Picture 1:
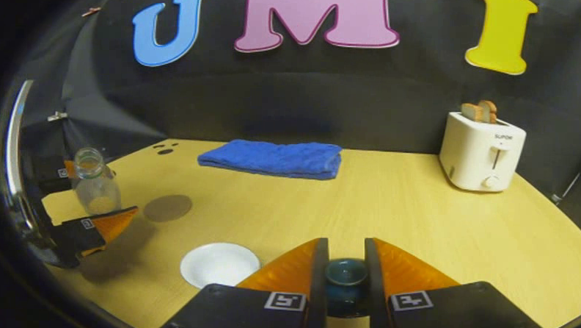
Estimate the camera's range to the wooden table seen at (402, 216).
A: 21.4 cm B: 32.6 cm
B: 32.6 cm
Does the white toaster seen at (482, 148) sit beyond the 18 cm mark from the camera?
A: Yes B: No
A: Yes
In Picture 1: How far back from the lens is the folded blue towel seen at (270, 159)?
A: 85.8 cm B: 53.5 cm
B: 53.5 cm
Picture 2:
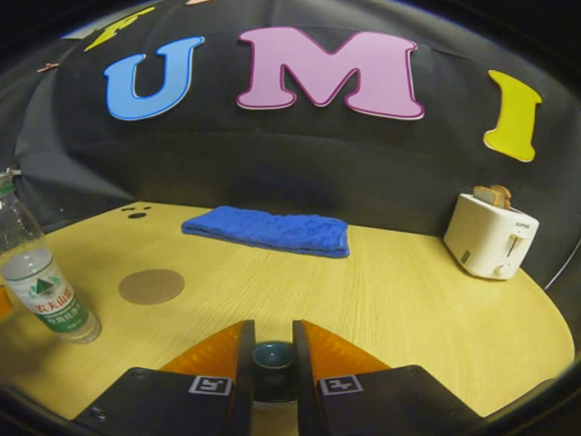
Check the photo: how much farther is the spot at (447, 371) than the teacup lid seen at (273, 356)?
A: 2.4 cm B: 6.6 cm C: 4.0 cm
B: 6.6 cm
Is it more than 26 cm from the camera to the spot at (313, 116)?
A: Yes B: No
A: Yes
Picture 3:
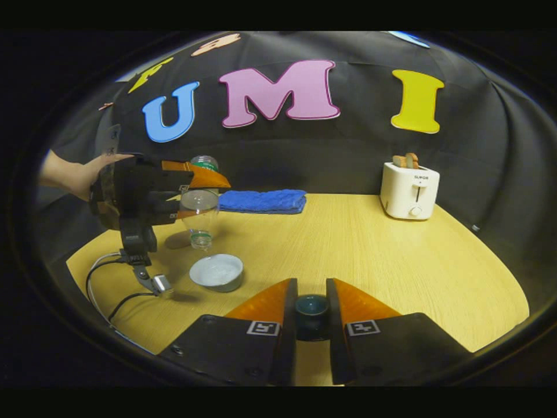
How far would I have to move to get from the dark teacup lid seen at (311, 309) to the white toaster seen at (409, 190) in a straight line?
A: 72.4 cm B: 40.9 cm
B: 40.9 cm
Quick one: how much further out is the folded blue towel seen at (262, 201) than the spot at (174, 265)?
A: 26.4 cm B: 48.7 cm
A: 26.4 cm
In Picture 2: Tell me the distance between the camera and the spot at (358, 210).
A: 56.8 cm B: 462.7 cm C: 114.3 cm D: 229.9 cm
A: 56.8 cm
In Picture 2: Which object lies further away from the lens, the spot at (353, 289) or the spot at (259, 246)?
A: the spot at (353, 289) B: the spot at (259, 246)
B: the spot at (259, 246)
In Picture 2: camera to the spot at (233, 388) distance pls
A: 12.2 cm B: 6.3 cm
B: 6.3 cm
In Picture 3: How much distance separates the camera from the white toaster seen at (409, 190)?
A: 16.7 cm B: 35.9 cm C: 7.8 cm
B: 35.9 cm
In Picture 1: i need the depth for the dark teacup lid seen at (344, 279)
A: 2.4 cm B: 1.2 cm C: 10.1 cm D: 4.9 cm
C: 10.1 cm
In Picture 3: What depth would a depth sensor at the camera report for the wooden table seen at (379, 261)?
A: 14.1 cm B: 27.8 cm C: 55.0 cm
B: 27.8 cm
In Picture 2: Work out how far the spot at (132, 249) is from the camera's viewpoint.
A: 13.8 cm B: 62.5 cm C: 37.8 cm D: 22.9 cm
C: 37.8 cm
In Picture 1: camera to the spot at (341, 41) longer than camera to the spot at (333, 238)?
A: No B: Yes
B: Yes
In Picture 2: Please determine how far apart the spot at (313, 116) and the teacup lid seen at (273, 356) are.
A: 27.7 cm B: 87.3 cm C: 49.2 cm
C: 49.2 cm
